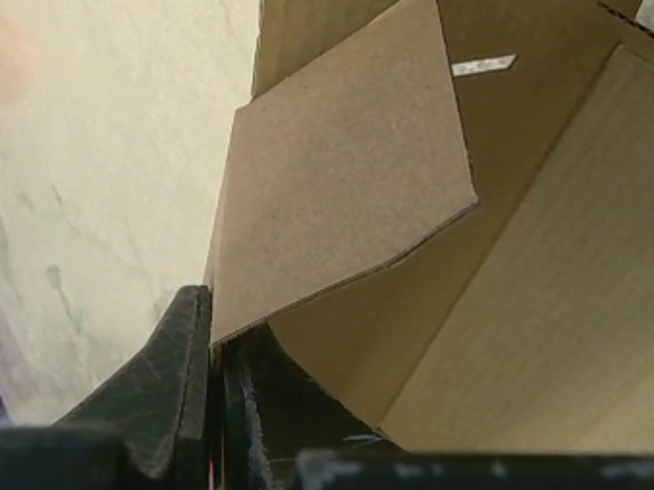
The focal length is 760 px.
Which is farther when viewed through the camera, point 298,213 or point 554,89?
point 554,89

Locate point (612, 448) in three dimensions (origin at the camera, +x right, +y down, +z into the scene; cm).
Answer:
(1.3, 0.9, 3.6)

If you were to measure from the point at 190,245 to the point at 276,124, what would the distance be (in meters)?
0.254

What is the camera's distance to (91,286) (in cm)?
48.1

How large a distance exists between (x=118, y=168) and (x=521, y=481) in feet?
1.254

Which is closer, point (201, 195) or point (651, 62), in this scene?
point (651, 62)

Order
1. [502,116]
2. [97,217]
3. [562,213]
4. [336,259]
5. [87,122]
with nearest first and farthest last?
[336,259], [502,116], [562,213], [87,122], [97,217]

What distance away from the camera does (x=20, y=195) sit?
52.9 centimetres

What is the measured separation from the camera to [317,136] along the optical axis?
0.356 ft

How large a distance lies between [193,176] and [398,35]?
9.37 inches

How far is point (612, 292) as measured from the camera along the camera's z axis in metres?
0.192

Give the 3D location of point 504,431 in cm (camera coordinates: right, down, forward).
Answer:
(5.2, 5.5, 23.6)

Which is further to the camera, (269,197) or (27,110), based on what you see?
(27,110)

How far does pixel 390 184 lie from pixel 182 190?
0.269 meters

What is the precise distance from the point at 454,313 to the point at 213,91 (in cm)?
13.8

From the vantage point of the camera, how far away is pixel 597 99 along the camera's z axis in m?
0.179

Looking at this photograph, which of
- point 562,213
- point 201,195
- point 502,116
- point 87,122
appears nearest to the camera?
point 502,116

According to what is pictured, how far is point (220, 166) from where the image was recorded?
0.320m

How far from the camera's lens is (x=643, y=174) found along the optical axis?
0.176 metres

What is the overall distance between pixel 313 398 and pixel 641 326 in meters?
0.124

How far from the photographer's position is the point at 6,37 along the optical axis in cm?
45.4

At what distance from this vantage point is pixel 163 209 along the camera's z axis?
372 mm

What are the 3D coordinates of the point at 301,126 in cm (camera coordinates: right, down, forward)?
(-0.4, -1.7, 11.2)
